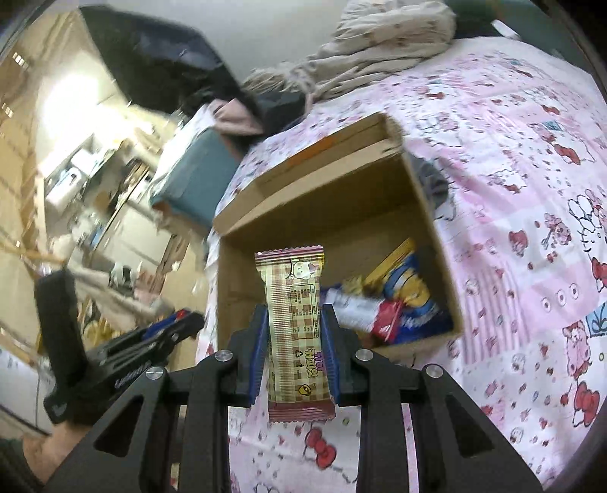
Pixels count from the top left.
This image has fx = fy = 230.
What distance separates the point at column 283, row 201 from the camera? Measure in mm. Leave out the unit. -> 278
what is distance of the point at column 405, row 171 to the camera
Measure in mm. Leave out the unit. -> 218
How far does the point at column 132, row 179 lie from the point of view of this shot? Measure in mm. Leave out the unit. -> 2360
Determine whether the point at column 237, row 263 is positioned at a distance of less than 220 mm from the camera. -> No
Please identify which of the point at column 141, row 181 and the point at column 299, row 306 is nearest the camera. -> point at column 299, row 306
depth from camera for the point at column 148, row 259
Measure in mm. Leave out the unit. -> 2326
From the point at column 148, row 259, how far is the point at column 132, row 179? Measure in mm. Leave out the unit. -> 1084
